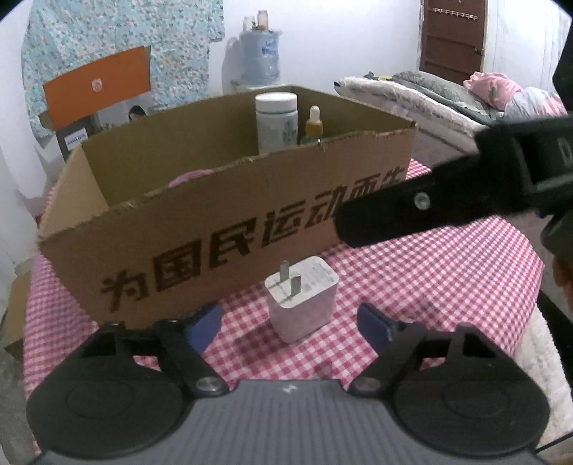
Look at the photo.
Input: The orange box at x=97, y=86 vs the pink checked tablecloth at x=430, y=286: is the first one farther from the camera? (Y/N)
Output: Y
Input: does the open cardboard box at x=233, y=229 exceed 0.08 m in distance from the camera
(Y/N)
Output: Y
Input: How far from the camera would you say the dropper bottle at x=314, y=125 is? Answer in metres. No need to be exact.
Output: 0.29 m
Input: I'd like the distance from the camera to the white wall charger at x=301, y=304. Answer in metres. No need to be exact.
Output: 0.16 m
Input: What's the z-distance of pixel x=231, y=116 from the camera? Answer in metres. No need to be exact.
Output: 0.33 m
